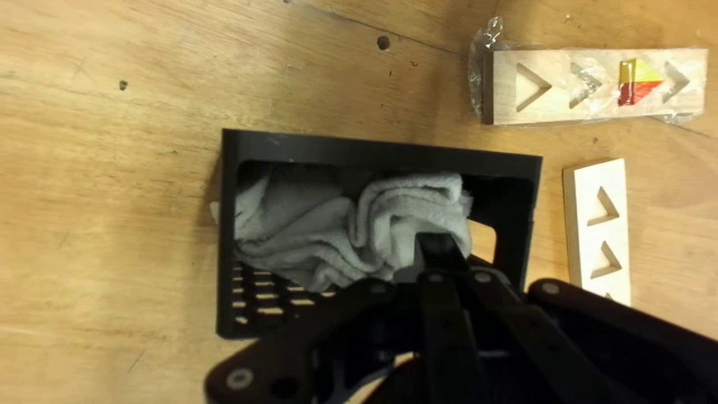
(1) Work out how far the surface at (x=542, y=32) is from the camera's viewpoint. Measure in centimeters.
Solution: 32.2
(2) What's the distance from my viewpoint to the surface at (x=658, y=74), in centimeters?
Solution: 33.0
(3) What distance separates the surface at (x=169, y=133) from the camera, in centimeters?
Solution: 25.6
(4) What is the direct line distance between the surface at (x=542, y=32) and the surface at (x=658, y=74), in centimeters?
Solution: 10.2
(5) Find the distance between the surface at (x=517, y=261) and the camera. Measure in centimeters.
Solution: 18.8
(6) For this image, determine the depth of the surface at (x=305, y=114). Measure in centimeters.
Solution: 27.8
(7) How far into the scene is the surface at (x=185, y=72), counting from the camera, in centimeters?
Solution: 25.4
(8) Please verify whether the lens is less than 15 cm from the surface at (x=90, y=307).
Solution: No.
